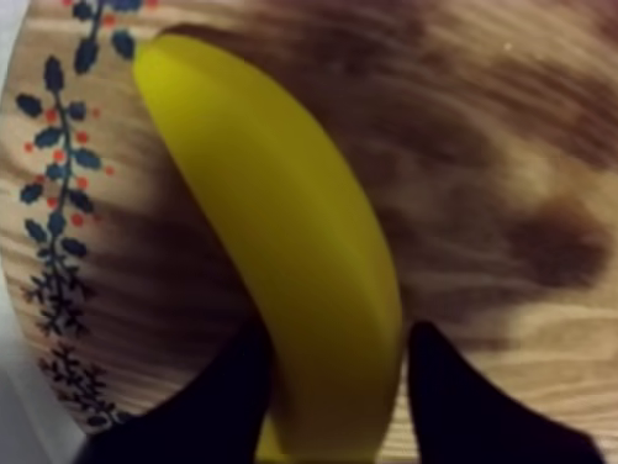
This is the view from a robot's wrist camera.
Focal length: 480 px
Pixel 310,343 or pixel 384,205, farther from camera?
Pixel 384,205
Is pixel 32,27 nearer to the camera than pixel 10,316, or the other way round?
Pixel 32,27
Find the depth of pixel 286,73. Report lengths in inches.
4 inches
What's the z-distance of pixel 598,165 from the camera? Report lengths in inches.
5 inches
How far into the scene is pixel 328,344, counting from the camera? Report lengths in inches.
4 inches
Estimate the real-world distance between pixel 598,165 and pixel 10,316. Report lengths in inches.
7 inches
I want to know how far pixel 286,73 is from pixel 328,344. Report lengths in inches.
2 inches
